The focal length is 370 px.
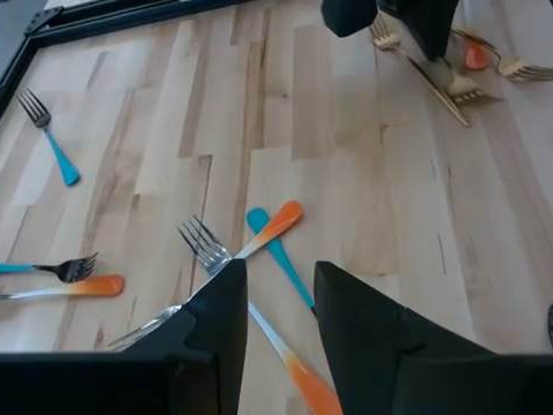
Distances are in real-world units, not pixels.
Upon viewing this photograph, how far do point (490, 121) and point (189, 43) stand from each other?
393mm

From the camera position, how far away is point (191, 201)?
15.03 inches

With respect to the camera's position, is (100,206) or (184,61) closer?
(100,206)

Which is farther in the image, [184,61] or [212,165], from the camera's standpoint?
[184,61]

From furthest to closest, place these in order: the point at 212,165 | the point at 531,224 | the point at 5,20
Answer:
the point at 5,20 > the point at 212,165 > the point at 531,224

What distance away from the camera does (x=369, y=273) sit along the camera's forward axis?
1.013 feet

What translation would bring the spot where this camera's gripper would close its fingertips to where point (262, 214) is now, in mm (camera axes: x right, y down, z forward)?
(-16, -13, 244)

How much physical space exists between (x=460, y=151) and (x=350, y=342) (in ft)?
1.048

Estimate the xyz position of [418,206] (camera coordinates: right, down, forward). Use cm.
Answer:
(12.1, 0.0, 33.0)

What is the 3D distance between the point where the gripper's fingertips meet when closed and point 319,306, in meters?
0.015

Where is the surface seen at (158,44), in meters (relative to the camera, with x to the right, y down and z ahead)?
(-0.175, -0.241, 0.539)

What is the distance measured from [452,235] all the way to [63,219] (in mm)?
393

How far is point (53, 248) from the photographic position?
38.5cm

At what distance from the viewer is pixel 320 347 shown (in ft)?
0.938

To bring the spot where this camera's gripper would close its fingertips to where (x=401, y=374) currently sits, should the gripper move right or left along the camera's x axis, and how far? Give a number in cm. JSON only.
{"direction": "right", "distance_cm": 1.8}

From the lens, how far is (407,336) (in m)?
0.066

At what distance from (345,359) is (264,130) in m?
0.350

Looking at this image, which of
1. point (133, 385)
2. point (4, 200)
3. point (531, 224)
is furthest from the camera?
point (4, 200)

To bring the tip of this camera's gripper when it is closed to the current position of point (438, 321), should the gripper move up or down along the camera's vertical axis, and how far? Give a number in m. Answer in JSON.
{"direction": "down", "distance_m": 0.063}

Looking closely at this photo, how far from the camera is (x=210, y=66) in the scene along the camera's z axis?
488mm

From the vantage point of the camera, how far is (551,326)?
264 mm

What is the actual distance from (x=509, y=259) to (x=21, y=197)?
0.515 metres

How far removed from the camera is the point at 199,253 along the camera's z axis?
34.7 cm

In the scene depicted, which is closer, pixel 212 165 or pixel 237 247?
pixel 237 247

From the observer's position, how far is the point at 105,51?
561mm

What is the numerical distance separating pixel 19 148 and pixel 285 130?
0.373m

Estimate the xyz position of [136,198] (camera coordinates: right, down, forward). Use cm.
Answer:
(-15.4, -0.9, 39.8)
